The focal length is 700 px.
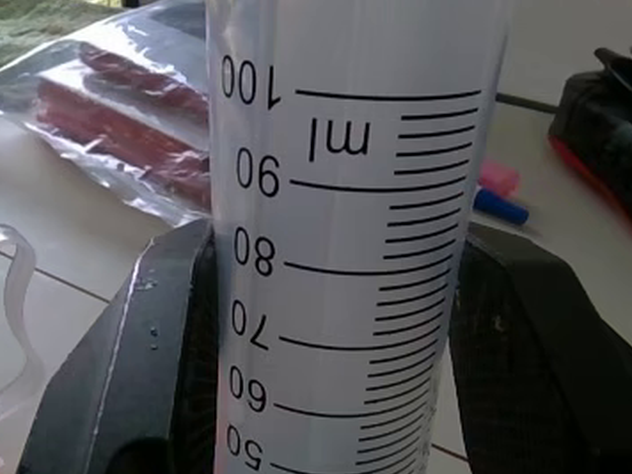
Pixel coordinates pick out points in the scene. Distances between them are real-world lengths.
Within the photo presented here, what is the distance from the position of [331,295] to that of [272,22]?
32mm

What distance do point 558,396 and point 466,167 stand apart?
0.027m

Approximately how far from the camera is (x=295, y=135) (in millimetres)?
75

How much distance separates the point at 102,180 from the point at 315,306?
0.348 m

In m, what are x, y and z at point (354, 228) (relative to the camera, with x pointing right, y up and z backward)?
(0.004, 0.001, -0.078)

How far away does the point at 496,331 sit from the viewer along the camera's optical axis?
8.0 centimetres

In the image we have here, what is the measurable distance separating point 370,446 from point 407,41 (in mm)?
52

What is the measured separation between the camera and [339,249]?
8.0 cm

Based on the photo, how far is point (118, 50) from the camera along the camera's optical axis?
450mm

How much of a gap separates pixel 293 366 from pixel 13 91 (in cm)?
42.6

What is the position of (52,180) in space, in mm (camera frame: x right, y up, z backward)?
(-168, 36, -428)

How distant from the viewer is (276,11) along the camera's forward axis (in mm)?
71

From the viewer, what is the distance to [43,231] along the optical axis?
0.382m

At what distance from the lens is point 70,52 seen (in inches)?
17.87

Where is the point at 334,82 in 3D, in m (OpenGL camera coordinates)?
(0.002, 0.016, -0.072)

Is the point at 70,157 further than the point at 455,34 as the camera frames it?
Yes

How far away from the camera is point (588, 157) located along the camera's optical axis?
0.477 metres

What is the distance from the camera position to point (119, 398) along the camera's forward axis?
0.203ft

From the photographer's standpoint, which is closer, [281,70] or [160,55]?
[281,70]

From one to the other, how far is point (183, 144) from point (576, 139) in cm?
26.5
